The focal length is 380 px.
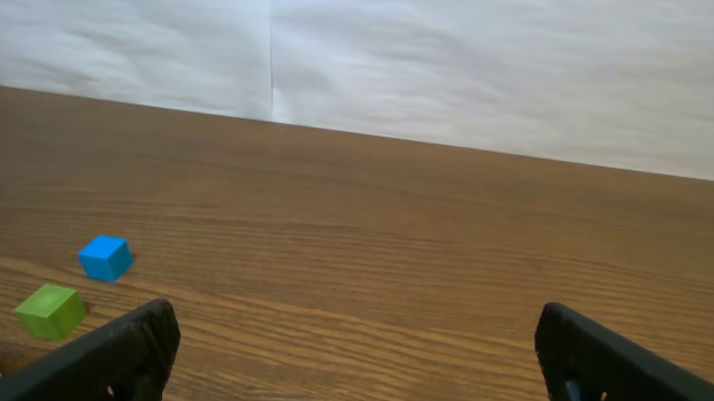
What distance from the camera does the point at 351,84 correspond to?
596mm

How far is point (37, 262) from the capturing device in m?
0.33

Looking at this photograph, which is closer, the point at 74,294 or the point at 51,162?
the point at 74,294

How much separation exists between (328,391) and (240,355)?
0.07 metres

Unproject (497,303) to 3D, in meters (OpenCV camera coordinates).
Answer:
(0.125, 0.093, 0.336)

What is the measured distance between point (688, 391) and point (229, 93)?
66.8 centimetres

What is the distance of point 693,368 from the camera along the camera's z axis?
0.961 feet

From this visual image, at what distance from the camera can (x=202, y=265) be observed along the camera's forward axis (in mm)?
347

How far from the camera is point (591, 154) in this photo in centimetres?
60.1

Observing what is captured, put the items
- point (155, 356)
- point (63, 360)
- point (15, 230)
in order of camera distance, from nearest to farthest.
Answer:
point (63, 360)
point (155, 356)
point (15, 230)

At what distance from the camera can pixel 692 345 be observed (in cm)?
31.2

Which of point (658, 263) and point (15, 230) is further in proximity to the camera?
point (658, 263)

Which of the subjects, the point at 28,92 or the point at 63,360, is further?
the point at 28,92

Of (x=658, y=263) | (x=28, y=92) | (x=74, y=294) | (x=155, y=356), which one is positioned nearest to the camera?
(x=155, y=356)

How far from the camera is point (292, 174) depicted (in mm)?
503

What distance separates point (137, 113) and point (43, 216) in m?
0.29

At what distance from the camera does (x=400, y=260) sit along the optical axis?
0.38m

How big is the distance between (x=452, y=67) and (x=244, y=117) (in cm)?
35.4

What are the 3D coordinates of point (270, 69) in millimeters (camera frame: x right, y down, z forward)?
(-138, -209, 602)

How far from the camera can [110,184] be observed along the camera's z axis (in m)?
0.45

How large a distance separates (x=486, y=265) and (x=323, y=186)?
21.8 centimetres

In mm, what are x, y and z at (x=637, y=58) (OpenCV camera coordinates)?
(383, -195, 515)

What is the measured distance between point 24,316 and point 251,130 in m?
0.41
